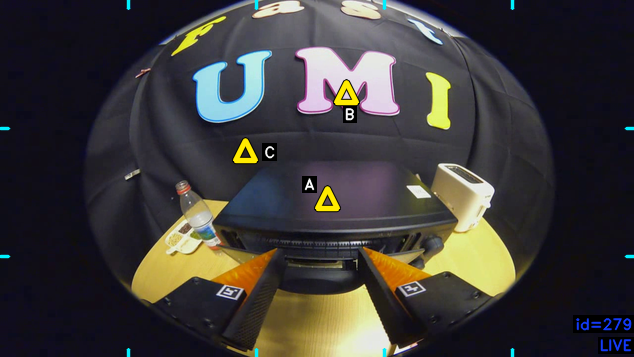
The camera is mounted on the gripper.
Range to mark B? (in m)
About 0.448 metres.
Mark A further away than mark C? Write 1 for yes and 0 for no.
0
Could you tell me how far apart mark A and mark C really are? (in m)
About 0.452 metres.
